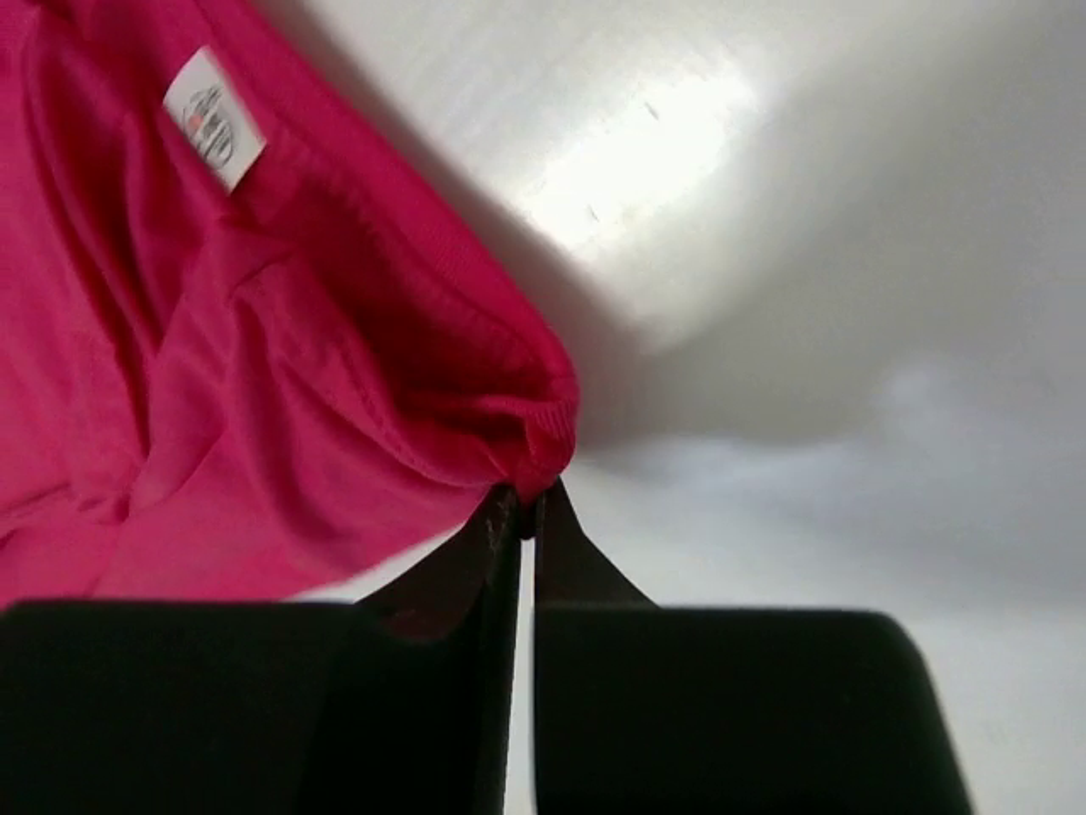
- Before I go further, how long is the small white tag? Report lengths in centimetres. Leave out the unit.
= 3
